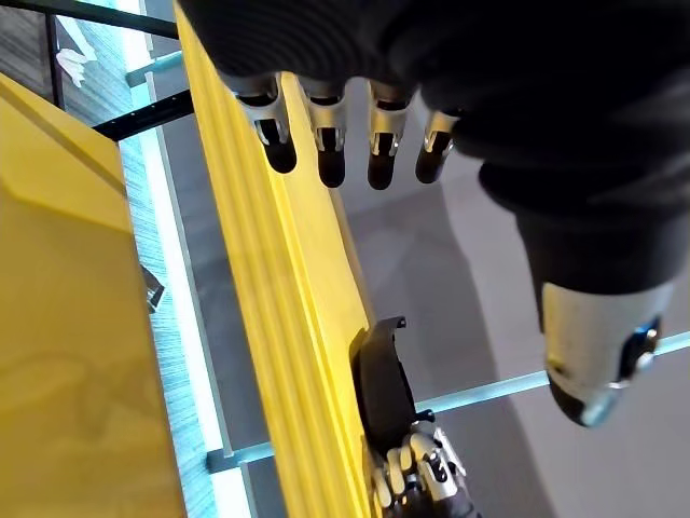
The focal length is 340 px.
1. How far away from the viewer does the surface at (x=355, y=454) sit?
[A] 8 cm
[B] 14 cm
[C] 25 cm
C
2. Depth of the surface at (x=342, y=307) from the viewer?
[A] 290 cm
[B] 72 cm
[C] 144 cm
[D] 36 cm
D
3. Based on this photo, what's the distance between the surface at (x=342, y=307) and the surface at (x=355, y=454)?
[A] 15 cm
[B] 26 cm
A
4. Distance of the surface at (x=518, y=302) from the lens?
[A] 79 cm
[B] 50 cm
A
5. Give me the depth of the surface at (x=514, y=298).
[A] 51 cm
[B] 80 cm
B
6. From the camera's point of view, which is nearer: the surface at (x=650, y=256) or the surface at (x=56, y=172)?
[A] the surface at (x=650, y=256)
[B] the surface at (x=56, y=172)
A
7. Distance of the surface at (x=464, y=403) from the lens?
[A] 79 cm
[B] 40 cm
A
